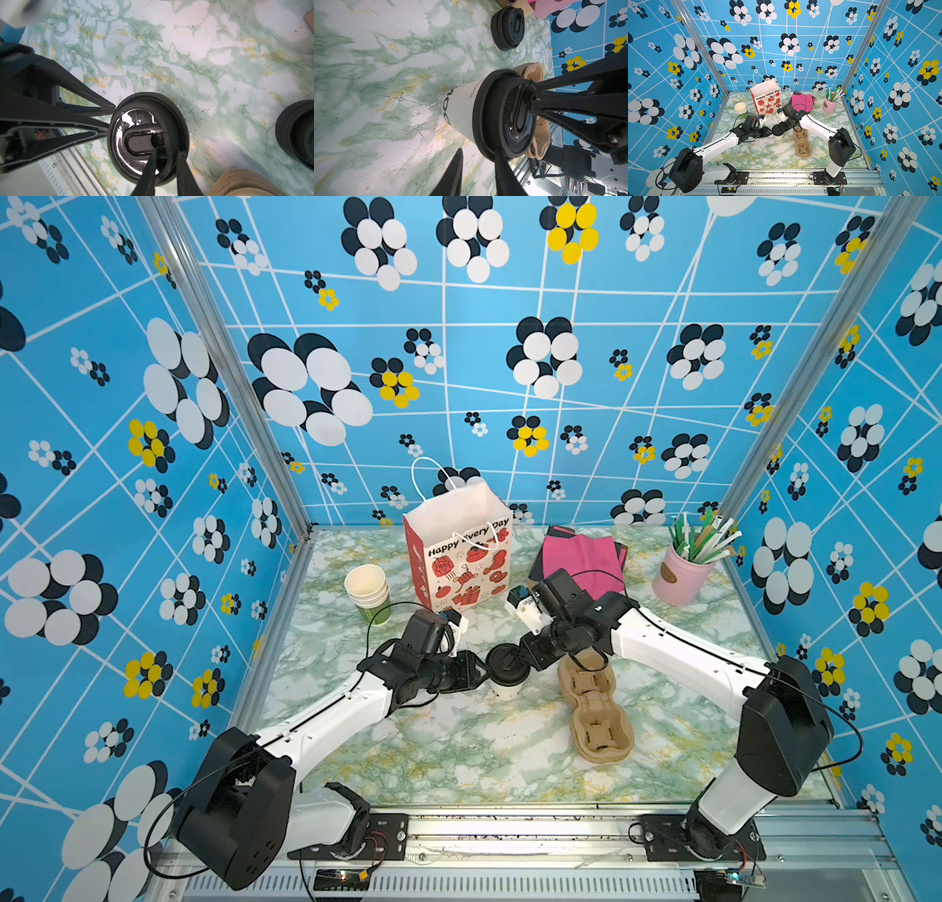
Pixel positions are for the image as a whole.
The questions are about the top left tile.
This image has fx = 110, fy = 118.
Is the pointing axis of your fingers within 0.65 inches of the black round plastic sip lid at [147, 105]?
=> no
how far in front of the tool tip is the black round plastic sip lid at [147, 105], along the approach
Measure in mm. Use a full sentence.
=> The forward offset of the black round plastic sip lid at [147, 105] from the gripper's fingertips along the tool axis is 22 millimetres.
